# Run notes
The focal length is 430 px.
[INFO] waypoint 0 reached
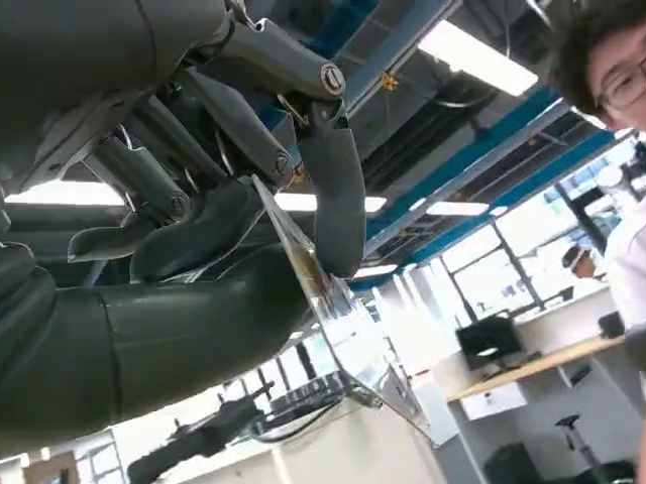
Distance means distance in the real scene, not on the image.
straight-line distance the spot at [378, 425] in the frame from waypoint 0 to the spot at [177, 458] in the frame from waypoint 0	31 centimeters.
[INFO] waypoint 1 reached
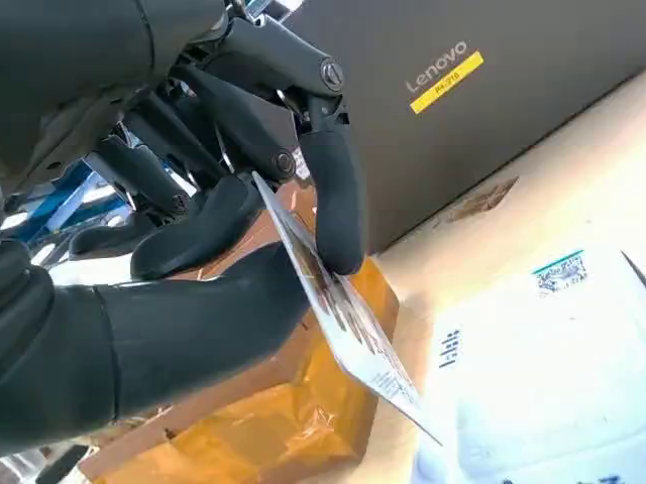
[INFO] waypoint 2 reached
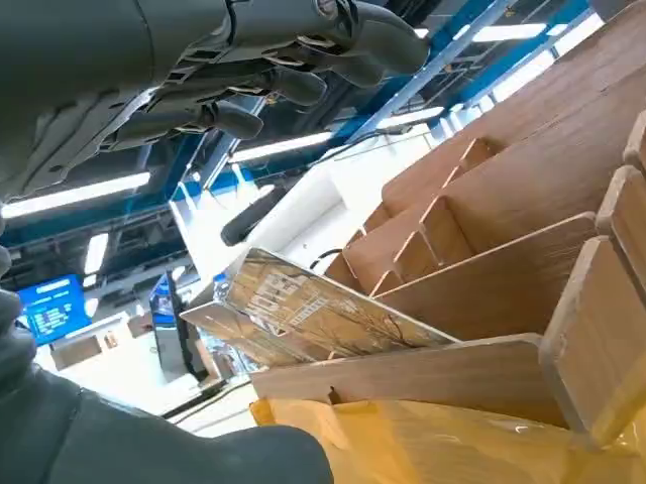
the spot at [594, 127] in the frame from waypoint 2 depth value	15 centimeters.
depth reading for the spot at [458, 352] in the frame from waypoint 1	18 centimeters.
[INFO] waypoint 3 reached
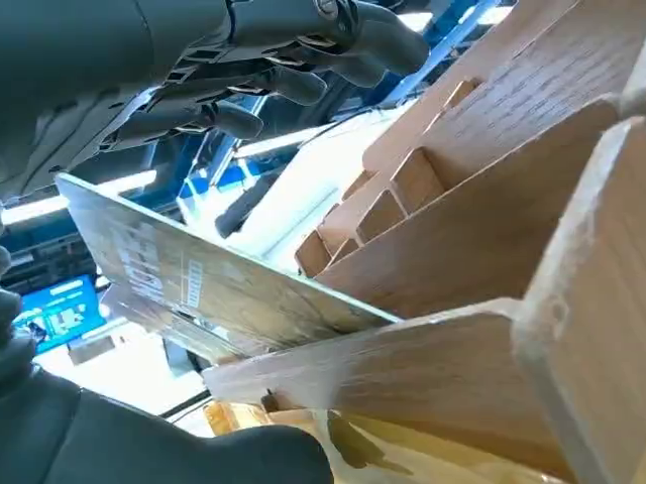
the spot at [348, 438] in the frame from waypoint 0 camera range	47 centimeters.
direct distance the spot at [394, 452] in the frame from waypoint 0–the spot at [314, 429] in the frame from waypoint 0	11 centimeters.
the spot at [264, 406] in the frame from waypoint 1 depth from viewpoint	22 centimeters.
